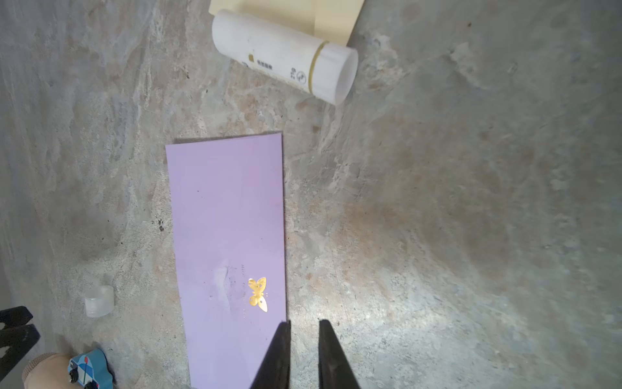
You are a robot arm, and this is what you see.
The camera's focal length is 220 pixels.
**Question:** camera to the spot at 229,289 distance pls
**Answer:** 7.3 in.

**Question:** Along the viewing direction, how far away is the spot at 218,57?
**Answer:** 6.5 in.

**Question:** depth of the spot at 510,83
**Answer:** 3.9 in.

